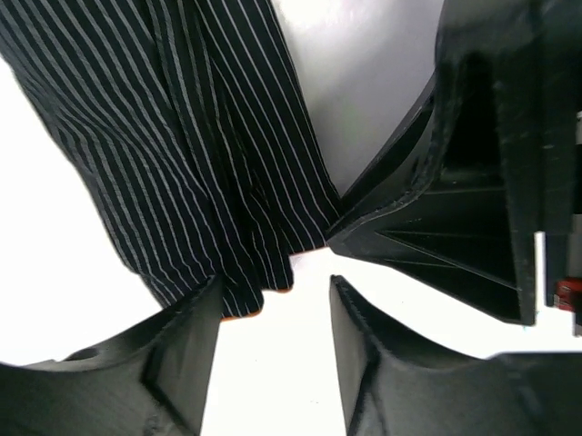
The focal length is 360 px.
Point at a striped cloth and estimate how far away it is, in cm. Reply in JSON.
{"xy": [170, 100], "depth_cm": 12.2}
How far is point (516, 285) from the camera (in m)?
0.092
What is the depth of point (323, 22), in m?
0.134
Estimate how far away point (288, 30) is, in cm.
13.5
